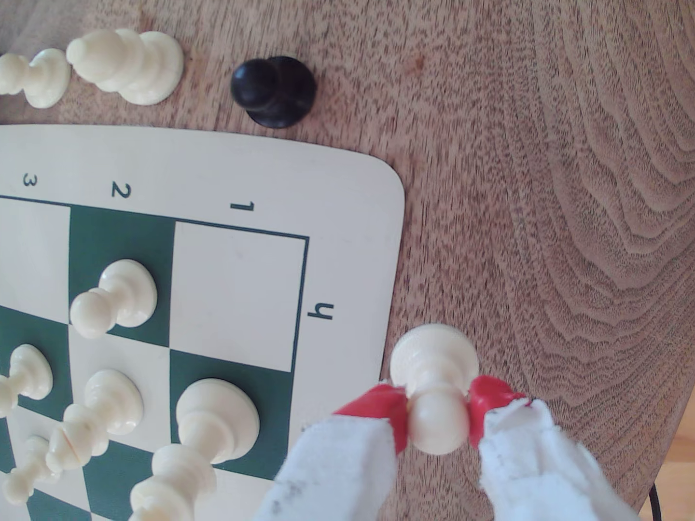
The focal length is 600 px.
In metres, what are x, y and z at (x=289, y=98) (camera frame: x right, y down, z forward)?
(-0.014, -0.037, 0.133)

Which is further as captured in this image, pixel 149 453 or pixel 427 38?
pixel 149 453

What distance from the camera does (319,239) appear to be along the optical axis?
0.149 m

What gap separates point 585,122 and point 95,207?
13.4 cm

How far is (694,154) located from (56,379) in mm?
203

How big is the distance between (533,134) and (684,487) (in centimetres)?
101.3

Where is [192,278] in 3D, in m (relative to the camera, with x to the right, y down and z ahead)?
(-0.042, 0.005, 0.154)

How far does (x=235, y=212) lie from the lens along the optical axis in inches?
5.89

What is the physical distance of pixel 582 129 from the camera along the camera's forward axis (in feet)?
0.454

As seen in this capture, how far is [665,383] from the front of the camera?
0.149 m

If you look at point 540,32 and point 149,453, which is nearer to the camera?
point 540,32

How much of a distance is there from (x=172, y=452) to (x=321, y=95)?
9.4cm

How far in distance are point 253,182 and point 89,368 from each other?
79 millimetres

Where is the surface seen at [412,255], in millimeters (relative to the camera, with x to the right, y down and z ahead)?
(16, -1, 149)

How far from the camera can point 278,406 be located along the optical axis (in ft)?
0.521

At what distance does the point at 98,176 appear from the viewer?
15.2 cm

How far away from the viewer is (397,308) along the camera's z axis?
0.498 feet

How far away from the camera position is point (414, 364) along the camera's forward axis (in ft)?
0.392

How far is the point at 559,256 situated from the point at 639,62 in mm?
58

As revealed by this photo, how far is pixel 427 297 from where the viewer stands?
0.150 metres
